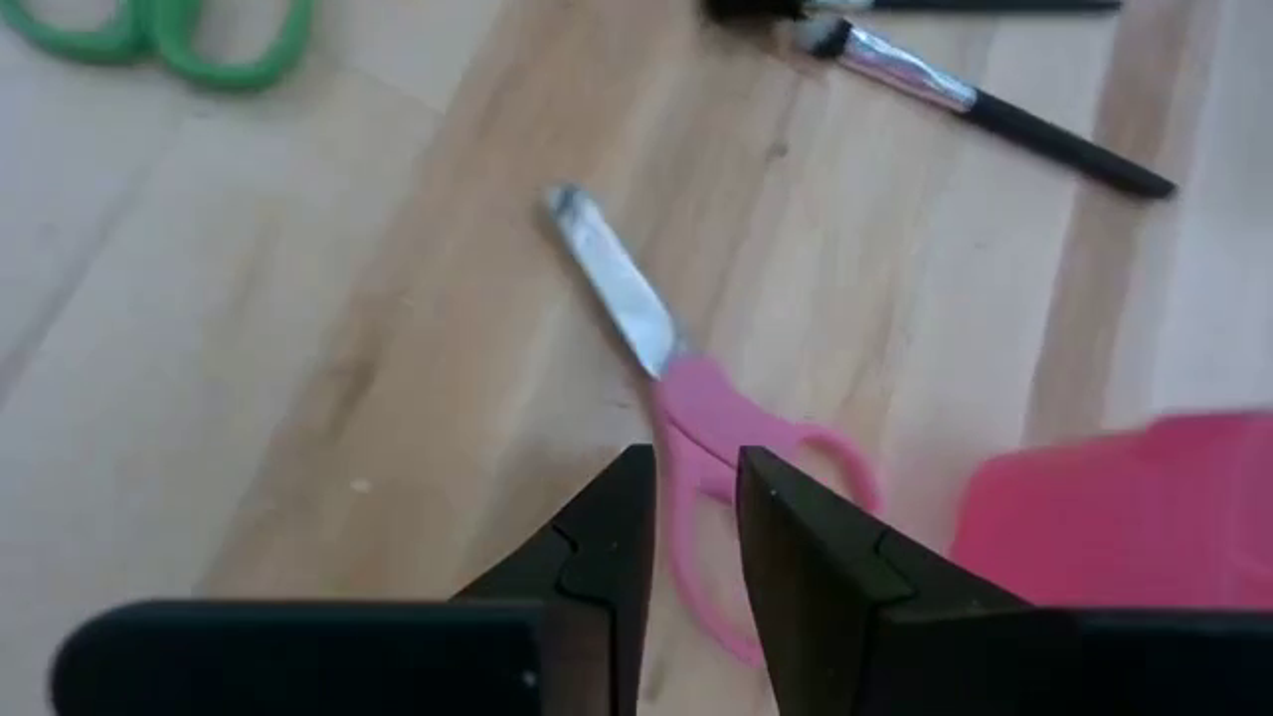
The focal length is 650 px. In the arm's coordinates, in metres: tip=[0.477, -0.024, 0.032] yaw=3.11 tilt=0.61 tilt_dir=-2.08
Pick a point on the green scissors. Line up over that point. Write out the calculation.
Green scissors: pixel (140, 32)
Where the gripper would land: (628, 473)
Offset right in the picture ≈ -0.104 m
Offset up in the picture ≈ 0.087 m
Picture right, in the arm's axes = (cos(yaw), sin(yaw)) = (cos(3.11), sin(3.11)) = (-1.000, 0.032)
Picture up, in the arm's axes = (-sin(yaw), cos(yaw)) = (-0.032, -1.000)
Move = offset right × picture right + offset up × picture up = -0.104 × (-1.000, 0.032) + 0.087 × (-0.032, -1.000) = (0.101, -0.090) m
New position = tip + move = (0.477, -0.024) + (0.101, -0.090) = (0.578, -0.114) m
Length of the move = √(0.101² + (-0.090)²) = 0.135 m
Already lined up (within 0.02 m)? 0.135 ≥ 0.02, so no
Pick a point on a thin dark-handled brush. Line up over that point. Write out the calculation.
Thin dark-handled brush: pixel (832, 38)
Where the gripper would land: (628, 473)
Offset right in the picture ≈ 0.056 m
Offset up in the picture ≈ 0.118 m
Picture right, in the arm's axes = (cos(yaw), sin(yaw)) = (cos(3.11), sin(3.11)) = (-1.000, 0.032)
Picture up, in the arm's axes = (-sin(yaw), cos(yaw)) = (-0.032, -1.000)
Move = offset right × picture right + offset up × picture up = 0.056 × (-1.000, 0.032) + 0.118 × (-0.032, -1.000) = (-0.060, -0.116) m
New position = tip + move = (0.477, -0.024) + (-0.060, -0.116) = (0.417, -0.140) m
Length of the move = √((-0.060)² + (-0.116)²) = 0.131 m
Already lined up (within 0.02 m)? 0.131 ≥ 0.02, so no
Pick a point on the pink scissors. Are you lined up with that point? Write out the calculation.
Pink scissors: pixel (709, 420)
Where the gripper would land: (628, 473)
Offset right in the picture ≈ 0.017 m
Offset up in the picture ≈ 0.012 m
Picture right, in the arm's axes = (cos(yaw), sin(yaw)) = (cos(3.11), sin(3.11)) = (-1.000, 0.032)
Picture up, in the arm's axes = (-sin(yaw), cos(yaw)) = (-0.032, -1.000)
Move = offset right × picture right + offset up × picture up = 0.017 × (-1.000, 0.032) + 0.012 × (-0.032, -1.000) = (-0.017, -0.011) m
New position = tip + move = (0.477, -0.024) + (-0.017, -0.011) = (0.460, -0.035) m
Length of the move = √((-0.017)² + (-0.011)²) = 0.02025 m
Lined up (within 0.02 m)? 0.02025 ≥ 0.02, so no
